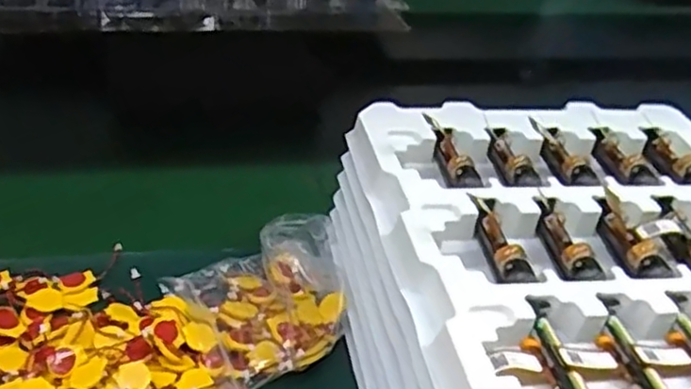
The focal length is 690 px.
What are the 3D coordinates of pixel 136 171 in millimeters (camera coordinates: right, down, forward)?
(-204, -23, 650)

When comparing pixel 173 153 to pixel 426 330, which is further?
pixel 173 153

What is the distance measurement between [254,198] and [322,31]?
0.228 metres

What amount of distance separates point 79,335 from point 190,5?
45.6 cm

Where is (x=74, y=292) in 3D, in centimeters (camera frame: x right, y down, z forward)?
(-18.8, 6.8, 45.8)

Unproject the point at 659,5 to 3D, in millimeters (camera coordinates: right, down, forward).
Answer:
(520, -317, 1215)

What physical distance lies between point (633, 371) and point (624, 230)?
3.81 inches

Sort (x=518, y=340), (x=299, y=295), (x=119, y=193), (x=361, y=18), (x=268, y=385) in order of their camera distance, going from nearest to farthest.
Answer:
(x=518, y=340) → (x=268, y=385) → (x=299, y=295) → (x=119, y=193) → (x=361, y=18)

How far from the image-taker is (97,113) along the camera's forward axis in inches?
28.57

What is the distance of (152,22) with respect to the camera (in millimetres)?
728

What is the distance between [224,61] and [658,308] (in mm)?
527

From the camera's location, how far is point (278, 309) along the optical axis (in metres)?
0.462

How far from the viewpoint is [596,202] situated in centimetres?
42.3

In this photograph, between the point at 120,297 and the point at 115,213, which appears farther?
the point at 115,213

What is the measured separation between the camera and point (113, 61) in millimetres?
706

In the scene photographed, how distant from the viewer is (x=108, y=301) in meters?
0.458

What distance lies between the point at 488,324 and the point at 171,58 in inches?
20.29

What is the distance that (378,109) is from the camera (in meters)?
0.473

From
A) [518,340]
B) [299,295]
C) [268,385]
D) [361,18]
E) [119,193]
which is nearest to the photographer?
[518,340]

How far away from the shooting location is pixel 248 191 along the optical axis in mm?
720

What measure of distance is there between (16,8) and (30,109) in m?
0.114

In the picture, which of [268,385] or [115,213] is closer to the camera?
[268,385]

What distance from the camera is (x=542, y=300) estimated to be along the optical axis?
35.4 centimetres
